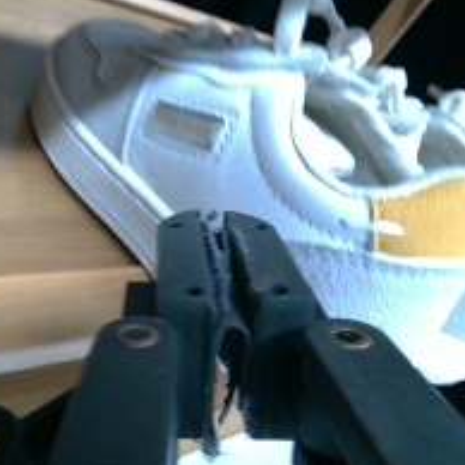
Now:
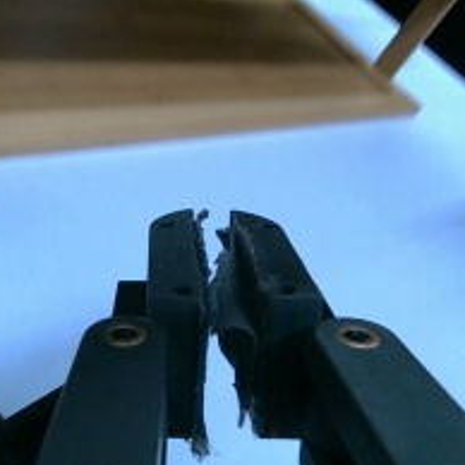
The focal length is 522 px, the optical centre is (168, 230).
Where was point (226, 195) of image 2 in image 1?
out of view
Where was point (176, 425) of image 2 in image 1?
on the gripper
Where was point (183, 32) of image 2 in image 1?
hidden
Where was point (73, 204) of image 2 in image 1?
out of view
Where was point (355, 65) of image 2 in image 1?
hidden
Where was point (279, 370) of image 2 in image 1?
on the gripper
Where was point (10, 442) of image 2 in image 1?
on the gripper
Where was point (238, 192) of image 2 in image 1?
out of view
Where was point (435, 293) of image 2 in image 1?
out of view
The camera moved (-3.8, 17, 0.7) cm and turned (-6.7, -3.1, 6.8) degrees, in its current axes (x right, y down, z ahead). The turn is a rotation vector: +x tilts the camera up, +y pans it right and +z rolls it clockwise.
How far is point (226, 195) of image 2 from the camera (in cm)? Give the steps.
Same point in image 1: out of view, so can't triangulate
Estimated depth ≈ 27.6 cm
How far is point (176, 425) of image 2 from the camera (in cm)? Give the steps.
Same point in image 1: it moves with the camera, so can't triangulate
Estimated depth ≈ 8.5 cm
